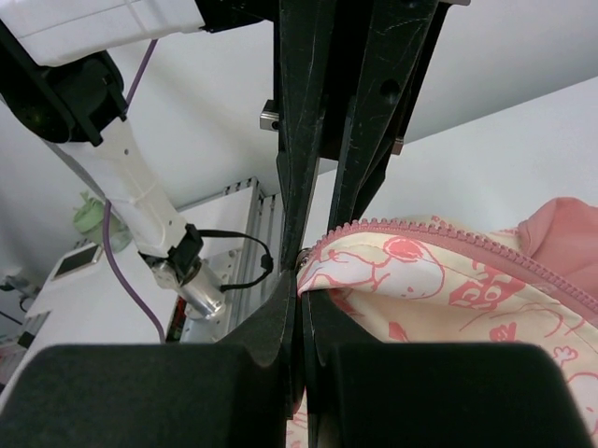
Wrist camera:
(1) Can you tell how far the jacket at <439, 289> is from the camera?
Solution: around 5.1 in
(2) Could you estimate how far the surface at <329, 189> is from the camera?
Solution: around 28.9 in
(3) How far is the surface at <252, 86> from me, looking through this camera?
Solution: around 29.6 in
(4) the surface at <448, 119> or the surface at <500, 133> nearer to camera
Solution: the surface at <500, 133>
